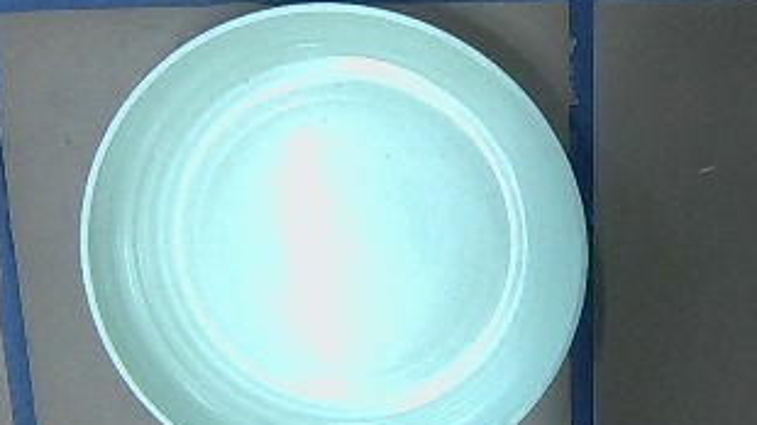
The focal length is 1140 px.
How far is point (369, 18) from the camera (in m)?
0.430
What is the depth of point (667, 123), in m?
0.460
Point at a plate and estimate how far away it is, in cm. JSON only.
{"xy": [338, 252], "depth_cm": 46.6}
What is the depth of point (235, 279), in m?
0.468
